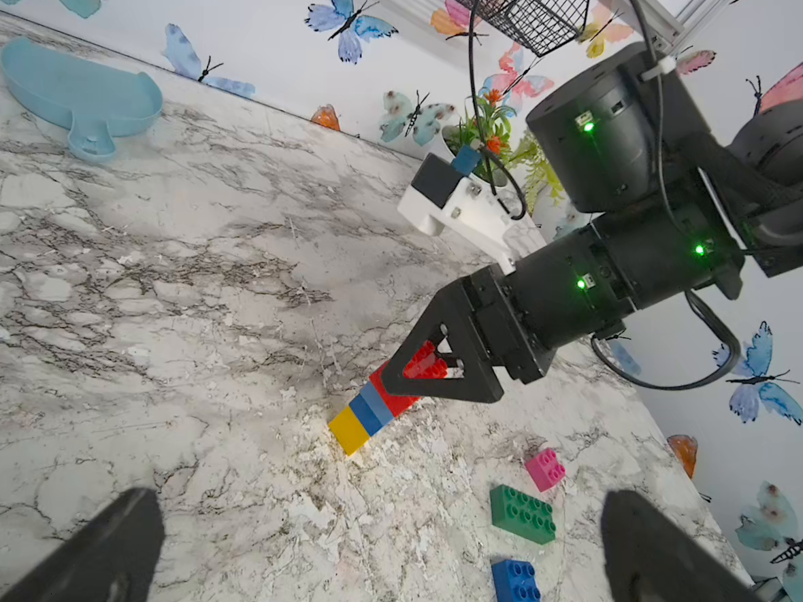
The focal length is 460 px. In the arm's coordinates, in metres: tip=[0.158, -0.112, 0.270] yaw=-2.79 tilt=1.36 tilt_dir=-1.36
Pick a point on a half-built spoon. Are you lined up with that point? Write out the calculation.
Half-built spoon: at (375, 406)
Spot straight below the gripper: below the picture
Gap right in the picture: about 0.120 m
Gap up in the picture: about 0.159 m
Picture right, in the arm's axes = (cos(yaw), sin(yaw)) = (cos(-2.79), sin(-2.79)) = (-0.939, -0.344)
Picture up, in the arm's axes = (-sin(yaw), cos(yaw)) = (0.344, -0.939)
Move = gap right * picture right + gap up * picture up = 0.120 * (-0.939, -0.344) + 0.159 * (0.344, -0.939) = (-0.058, -0.191) m
Goal = tip + move = (0.158, -0.112) + (-0.058, -0.191) = (0.100, -0.303) m
Distance to move = sqrt((-0.058)^2 + (-0.191)^2) = 0.200 m
Lined up (within 0.02 m)? 0.200 >= 0.02, so no
